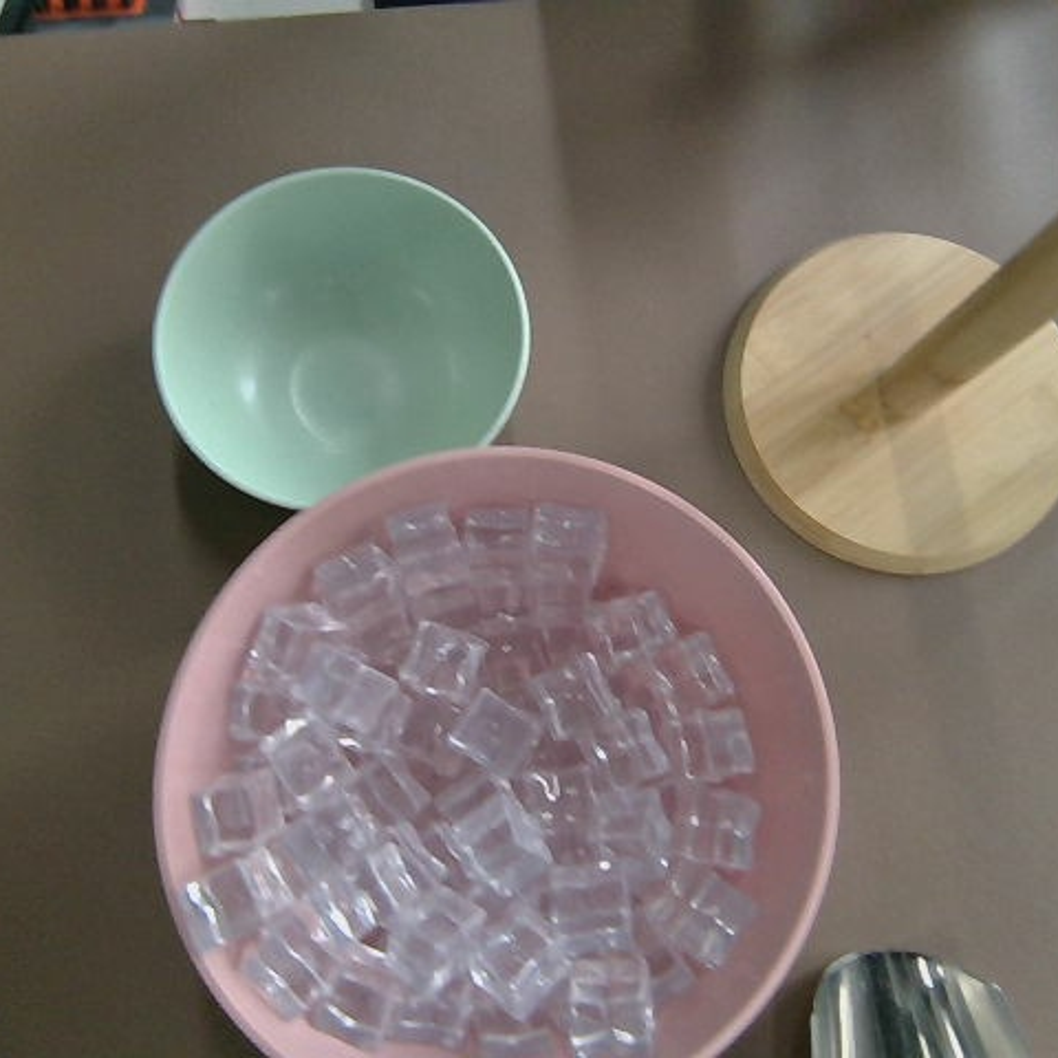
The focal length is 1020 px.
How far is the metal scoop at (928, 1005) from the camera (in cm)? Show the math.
Real size ≈ 7.3 cm
Endpoints: (814, 1005), (1008, 1005)
Apparent size = 1008 - 814 = 194 px
Distance from the camera = focal length * real size / apparent size = 1020 * 7.3 / 194 = 38.4 cm
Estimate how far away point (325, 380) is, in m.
0.413
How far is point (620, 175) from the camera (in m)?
0.466
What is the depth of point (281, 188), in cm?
39.6
